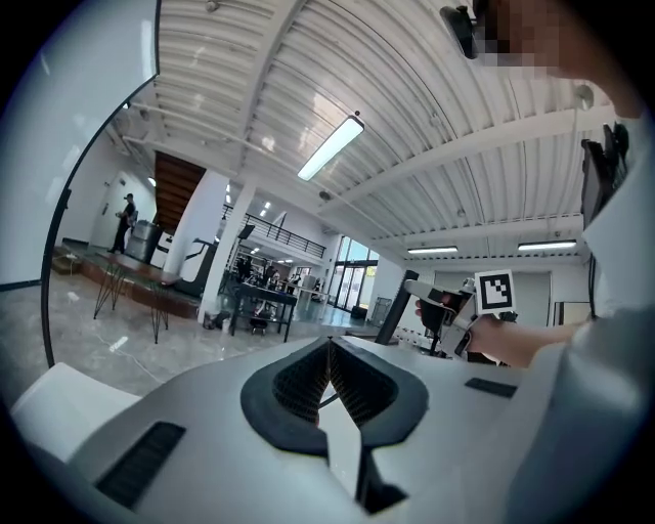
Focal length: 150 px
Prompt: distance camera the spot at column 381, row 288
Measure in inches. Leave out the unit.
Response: 195.0

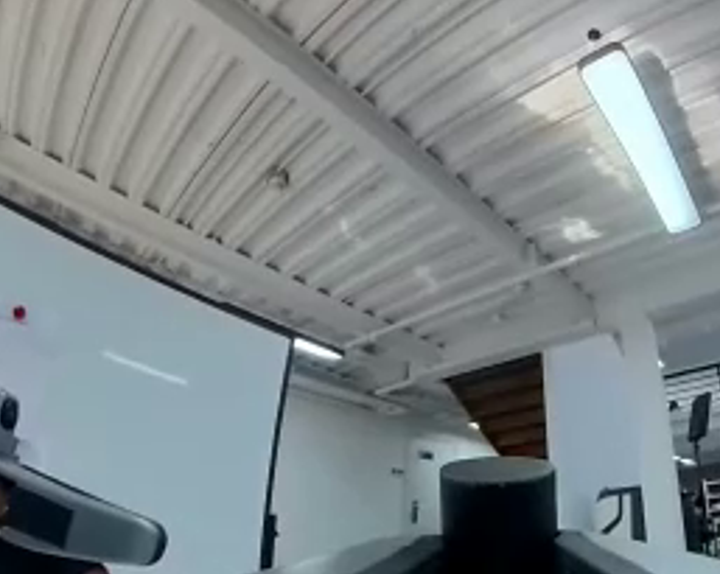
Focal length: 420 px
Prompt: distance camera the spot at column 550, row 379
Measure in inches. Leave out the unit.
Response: 135.9

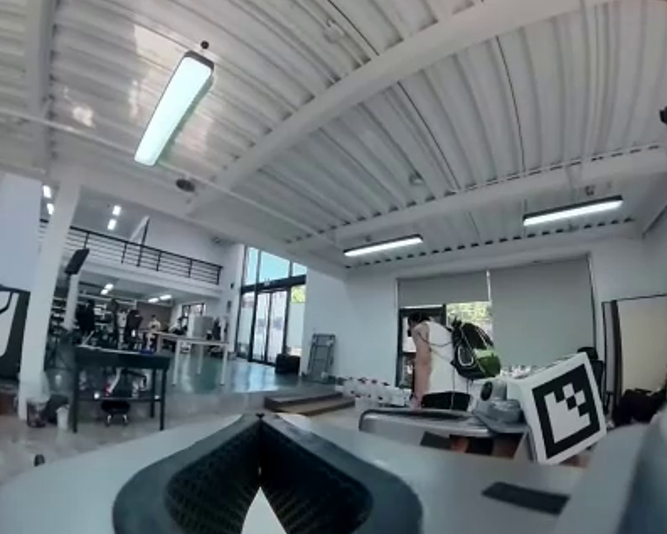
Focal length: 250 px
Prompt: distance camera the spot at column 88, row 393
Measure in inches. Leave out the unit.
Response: 63.3

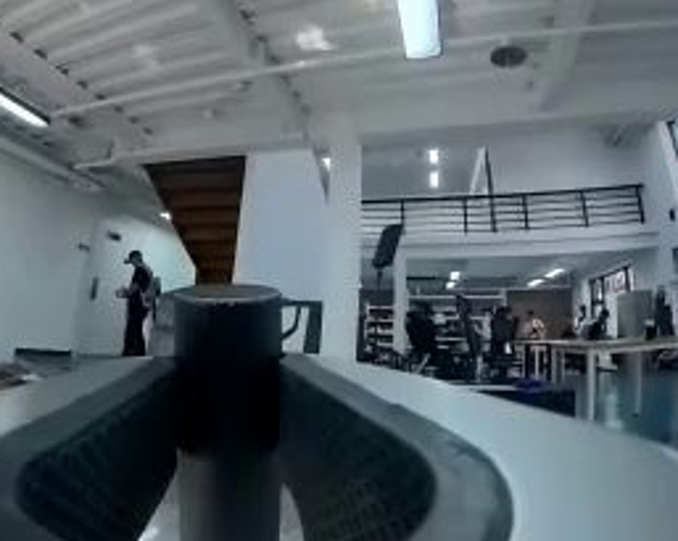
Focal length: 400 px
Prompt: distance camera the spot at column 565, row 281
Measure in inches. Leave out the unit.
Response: 253.9

